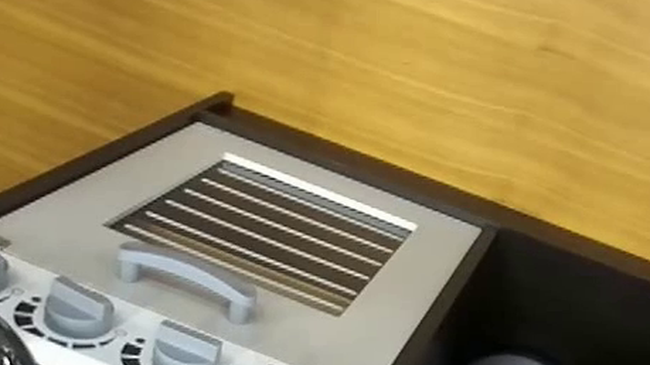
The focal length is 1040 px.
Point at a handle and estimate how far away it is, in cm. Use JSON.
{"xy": [138, 256], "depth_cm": 69.9}
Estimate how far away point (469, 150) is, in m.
1.013
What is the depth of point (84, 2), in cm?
105.3
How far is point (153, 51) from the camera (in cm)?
105.5
